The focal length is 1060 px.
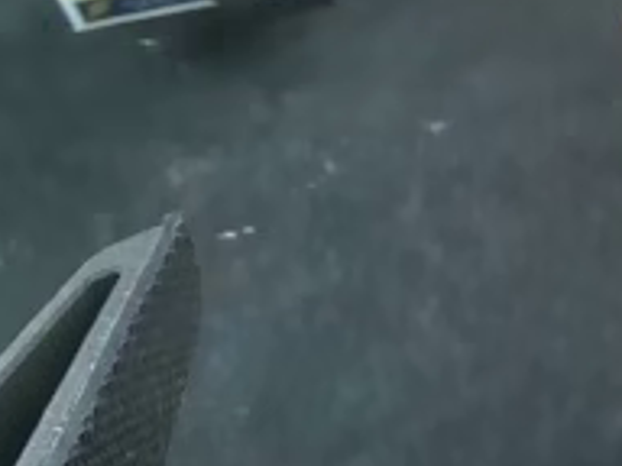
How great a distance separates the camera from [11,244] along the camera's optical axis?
1.187 ft

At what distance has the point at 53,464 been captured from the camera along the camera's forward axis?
0.310ft

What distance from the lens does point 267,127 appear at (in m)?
0.365

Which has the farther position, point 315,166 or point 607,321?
point 315,166

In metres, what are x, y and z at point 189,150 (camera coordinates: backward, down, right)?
(-0.367, -0.027, -0.039)

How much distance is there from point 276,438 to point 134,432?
194mm

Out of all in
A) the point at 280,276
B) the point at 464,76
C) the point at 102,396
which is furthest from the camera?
the point at 464,76

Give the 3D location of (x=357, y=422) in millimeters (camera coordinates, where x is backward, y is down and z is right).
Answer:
(-298, 54, 14)

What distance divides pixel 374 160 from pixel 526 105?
2.10 inches

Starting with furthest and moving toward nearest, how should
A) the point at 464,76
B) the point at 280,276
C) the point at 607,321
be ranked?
1. the point at 464,76
2. the point at 280,276
3. the point at 607,321

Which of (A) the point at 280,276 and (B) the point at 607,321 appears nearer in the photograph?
(B) the point at 607,321

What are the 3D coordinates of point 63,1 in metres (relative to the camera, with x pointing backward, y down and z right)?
(-0.402, -0.081, -0.085)

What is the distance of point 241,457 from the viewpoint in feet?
0.987

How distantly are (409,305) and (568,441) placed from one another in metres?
0.064

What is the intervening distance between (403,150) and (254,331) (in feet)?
0.254

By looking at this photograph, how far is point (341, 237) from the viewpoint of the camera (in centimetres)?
33.3

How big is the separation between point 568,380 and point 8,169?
8.04 inches

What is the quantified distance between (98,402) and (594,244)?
0.234m

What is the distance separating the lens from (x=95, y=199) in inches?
14.38

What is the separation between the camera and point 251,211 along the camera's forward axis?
34.7 cm

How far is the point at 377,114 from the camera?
1.173 feet

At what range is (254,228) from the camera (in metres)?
0.343
